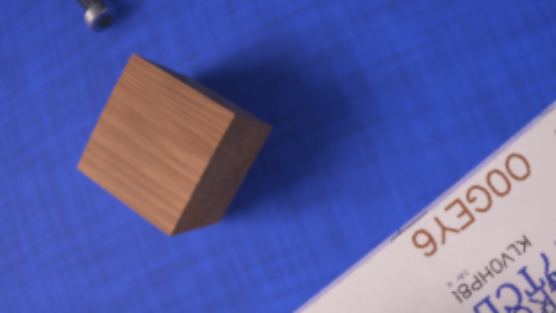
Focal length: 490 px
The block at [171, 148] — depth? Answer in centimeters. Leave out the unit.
16.4
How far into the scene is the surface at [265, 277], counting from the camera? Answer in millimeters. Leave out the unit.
203
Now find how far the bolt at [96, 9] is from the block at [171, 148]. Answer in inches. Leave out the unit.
3.7
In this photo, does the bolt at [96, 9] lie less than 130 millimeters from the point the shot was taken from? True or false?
False
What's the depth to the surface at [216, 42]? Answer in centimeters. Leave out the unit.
21.2
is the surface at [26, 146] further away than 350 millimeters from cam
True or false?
False
